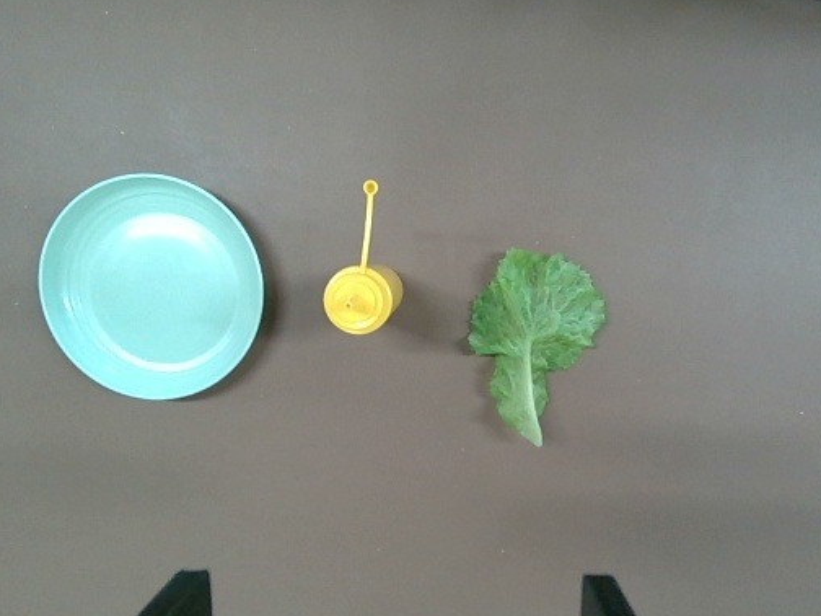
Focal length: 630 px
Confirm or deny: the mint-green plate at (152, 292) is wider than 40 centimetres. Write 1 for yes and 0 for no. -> 0
